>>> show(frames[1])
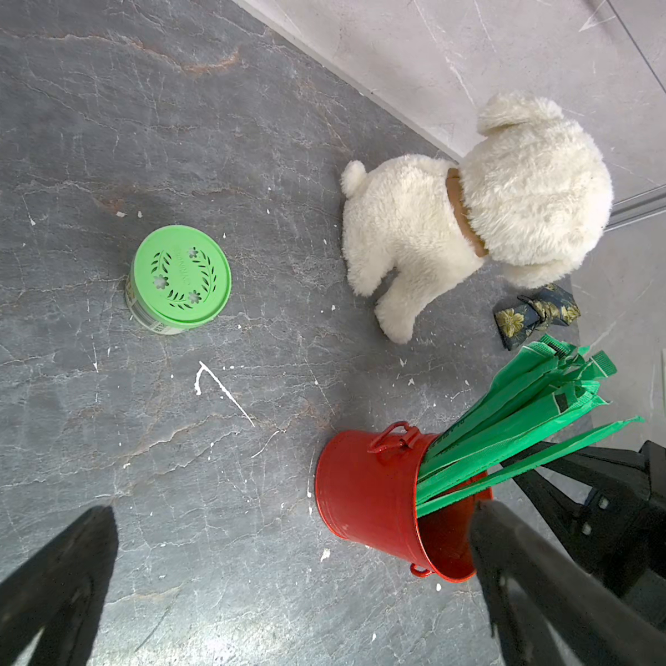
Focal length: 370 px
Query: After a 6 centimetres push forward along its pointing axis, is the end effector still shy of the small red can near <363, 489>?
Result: yes
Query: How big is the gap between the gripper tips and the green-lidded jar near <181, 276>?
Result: 19.3 centimetres
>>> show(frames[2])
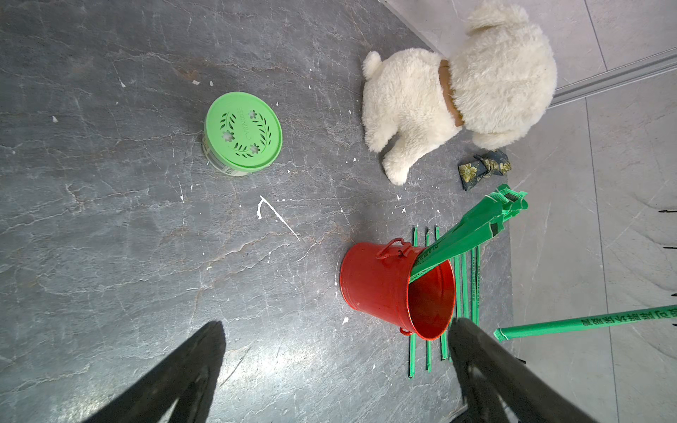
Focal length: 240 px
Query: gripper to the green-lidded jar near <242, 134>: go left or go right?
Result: left
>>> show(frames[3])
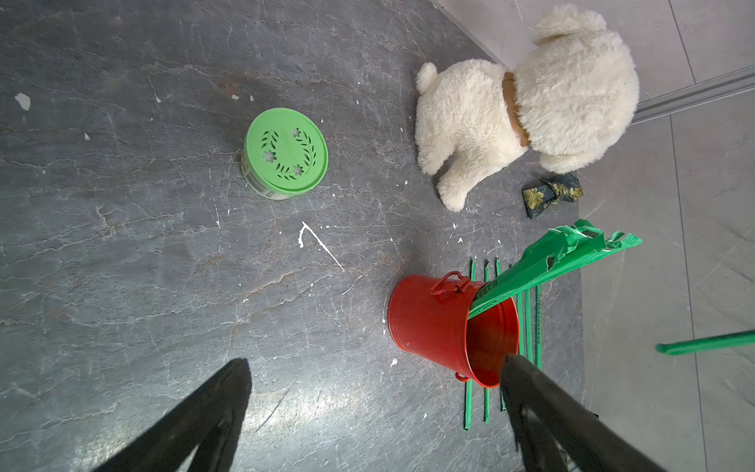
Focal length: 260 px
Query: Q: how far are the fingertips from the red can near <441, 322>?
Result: 17.5 centimetres
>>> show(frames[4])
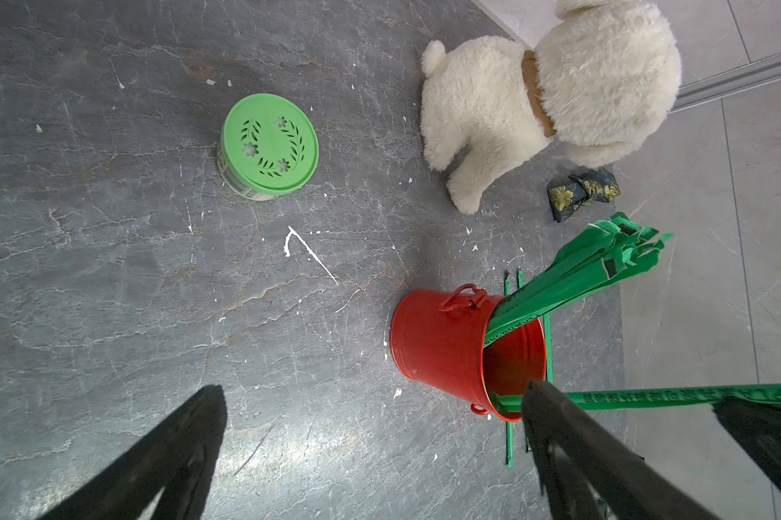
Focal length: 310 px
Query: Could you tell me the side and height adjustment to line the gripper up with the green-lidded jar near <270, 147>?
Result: left 7.4 centimetres / up 3.5 centimetres
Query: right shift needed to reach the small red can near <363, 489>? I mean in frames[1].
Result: yes
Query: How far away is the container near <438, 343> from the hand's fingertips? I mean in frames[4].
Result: 18.7 centimetres
